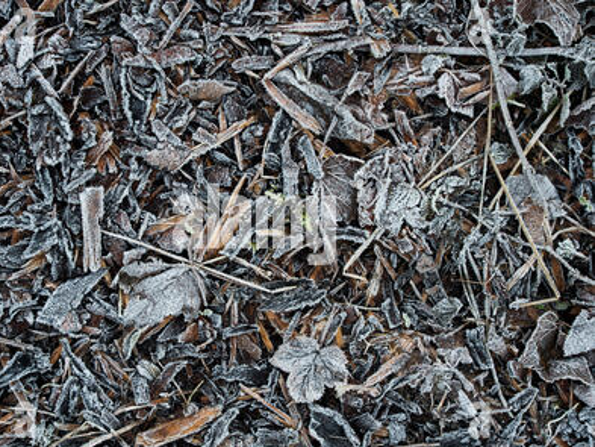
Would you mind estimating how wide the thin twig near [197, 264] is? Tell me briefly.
0.004 metres or so.

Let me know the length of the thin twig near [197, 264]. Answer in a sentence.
I'd put the thin twig near [197, 264] at 0.130 metres.

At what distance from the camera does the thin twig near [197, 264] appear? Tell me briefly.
0.641 metres.

